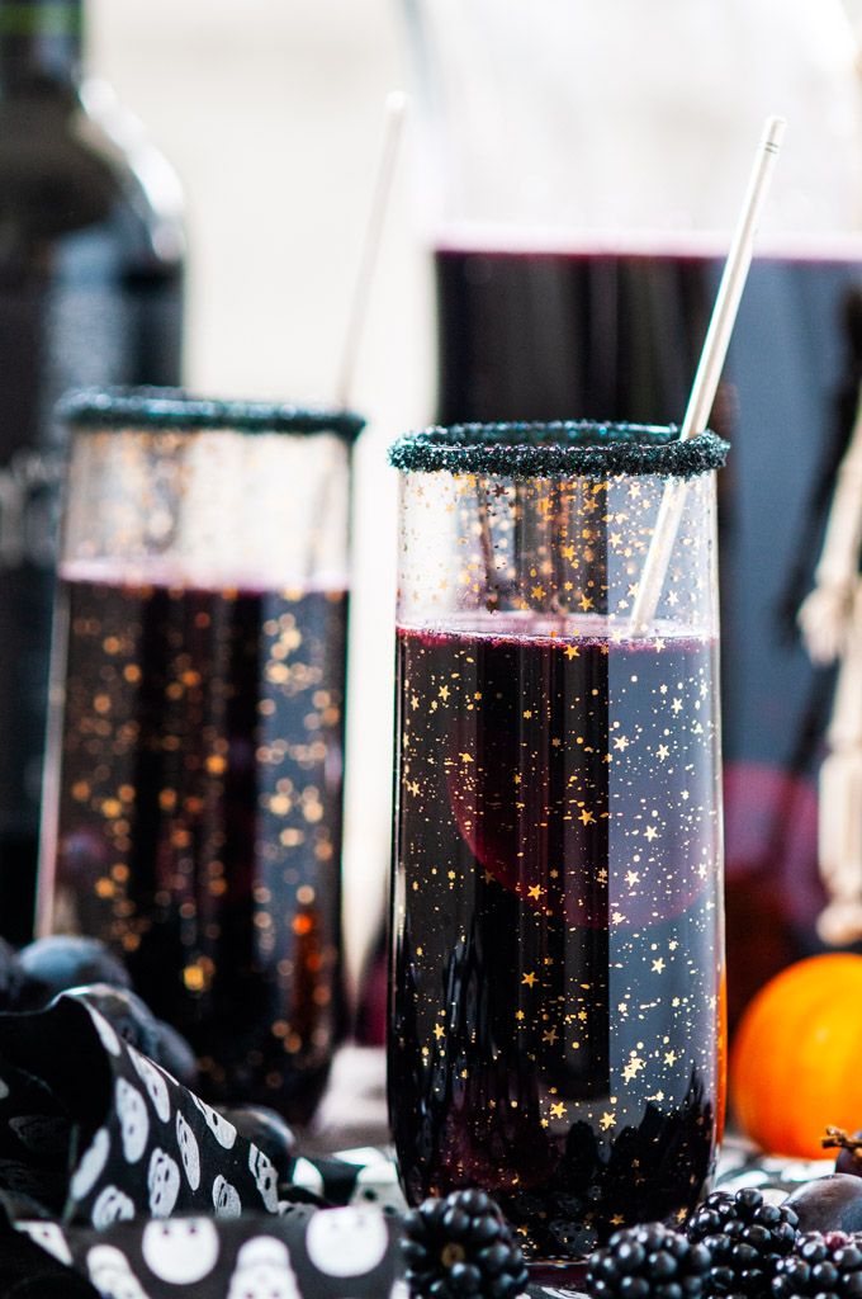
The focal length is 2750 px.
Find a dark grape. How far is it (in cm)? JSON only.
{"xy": [65, 969], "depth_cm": 54.4}
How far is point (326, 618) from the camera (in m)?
0.586
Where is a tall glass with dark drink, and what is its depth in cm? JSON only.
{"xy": [557, 826], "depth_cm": 48.0}
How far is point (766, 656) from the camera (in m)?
0.648
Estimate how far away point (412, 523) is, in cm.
50.7
